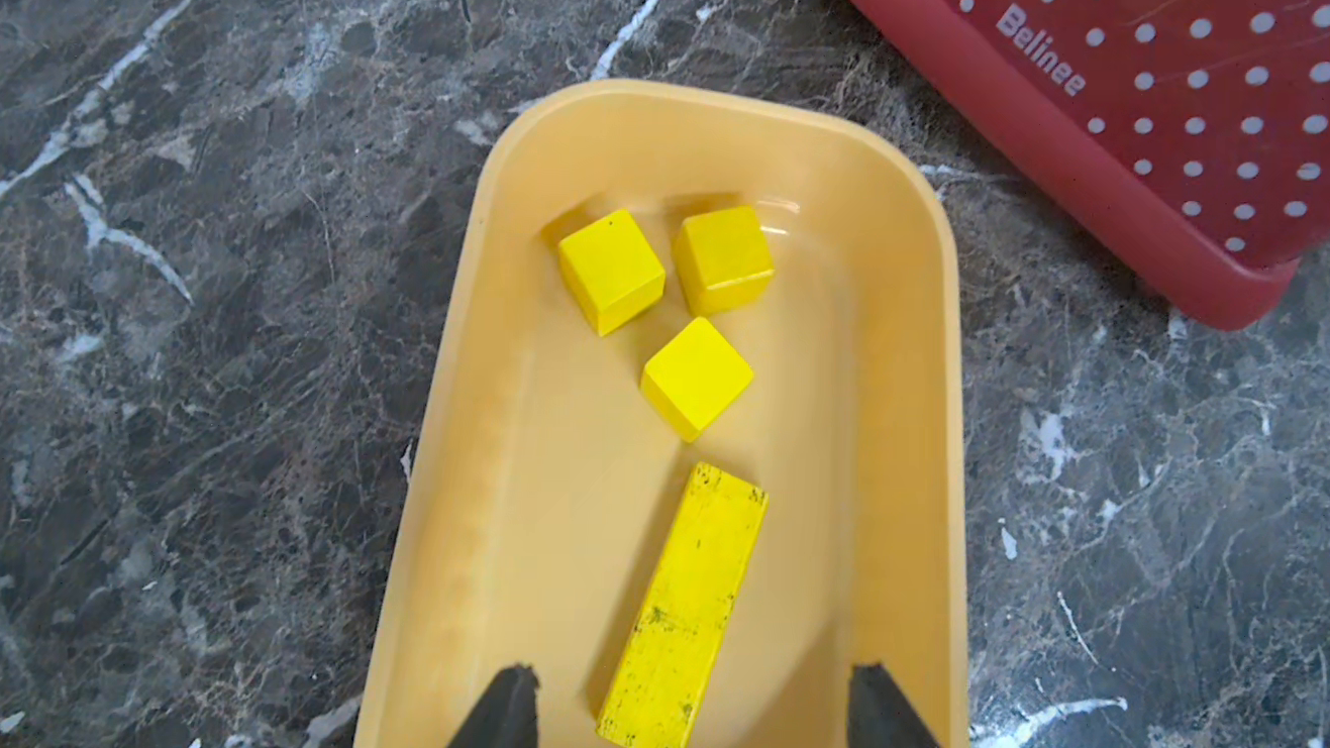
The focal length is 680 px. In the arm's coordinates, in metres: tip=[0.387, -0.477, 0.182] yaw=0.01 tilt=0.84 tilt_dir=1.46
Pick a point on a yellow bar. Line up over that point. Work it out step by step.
Yellow bar: at (681, 612)
Spot straight below the gripper: (633, 643)
Error right in the picture ~ 0.016 m
Error up in the picture ~ 0.010 m
Picture right, in the arm's axes = (cos(yaw), sin(yaw)) = (cos(0.01), sin(0.01)) = (1.000, 0.010)
Picture up, in the arm's axes = (-sin(yaw), cos(yaw)) = (-0.010, 1.000)
Move = error right * picture right + error up * picture up = 0.016 * (1.000, 0.010) + 0.010 * (-0.010, 1.000) = (0.016, 0.010) m
New position = tip + move = (0.387, -0.477) + (0.016, 0.010) = (0.403, -0.467) m
Distance to move = sqrt(0.016**2 + 0.010**2) = 0.019 m
Lined up to begin with (within 0.02 m)? 0.019 < 0.02, so yes
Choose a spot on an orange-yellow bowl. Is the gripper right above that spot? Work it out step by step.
Orange-yellow bowl: at (893, 450)
Spot straight below the gripper: (633, 643)
Error right in the picture ~ 0.092 m
Error up in the picture ~ 0.061 m
Picture right, in the arm's axes = (cos(yaw), sin(yaw)) = (cos(0.01), sin(0.01)) = (1.000, 0.010)
Picture up, in the arm's axes = (-sin(yaw), cos(yaw)) = (-0.010, 1.000)
Move = error right * picture right + error up * picture up = 0.092 * (1.000, 0.010) + 0.061 * (-0.010, 1.000) = (0.091, 0.062) m
New position = tip + move = (0.387, -0.477) + (0.091, 0.062) = (0.478, -0.415) m
Distance to move = sqrt(0.091**2 + 0.062**2) = 0.110 m
Lined up (within 0.02 m)? 0.110 >= 0.02, so no
